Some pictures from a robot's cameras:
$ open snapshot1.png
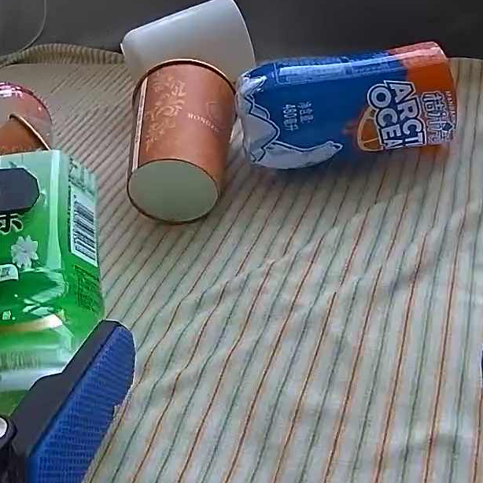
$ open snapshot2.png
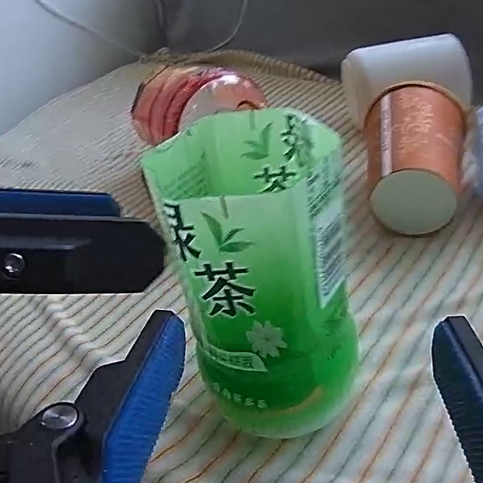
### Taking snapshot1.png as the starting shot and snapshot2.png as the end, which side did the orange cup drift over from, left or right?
Left.

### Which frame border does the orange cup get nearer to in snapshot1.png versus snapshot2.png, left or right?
Left.

